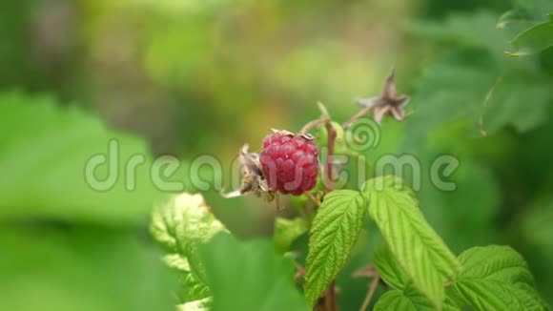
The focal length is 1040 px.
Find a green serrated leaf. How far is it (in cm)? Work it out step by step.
Position in the image: (411, 237)
Edges: (375, 178), (444, 297)
Size in pixels = sqrt((444 - 375)^2 + (297 - 178)^2) = 138 px
Real size: about 3.4 cm
Depth = focal length * real size / size in pixels = 1040 * 3.4 / 138 = 25.6 cm
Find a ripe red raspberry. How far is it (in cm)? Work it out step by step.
Position in the image: (289, 162)
Edges: (275, 133), (304, 191)
Size in pixels = sqrt((304 - 275)^2 + (191 - 133)^2) = 65 px
Real size: about 1.8 cm
Depth = focal length * real size / size in pixels = 1040 * 1.8 / 65 = 28.8 cm
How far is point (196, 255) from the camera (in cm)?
28.2
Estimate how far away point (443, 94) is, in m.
0.391
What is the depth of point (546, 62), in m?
0.387
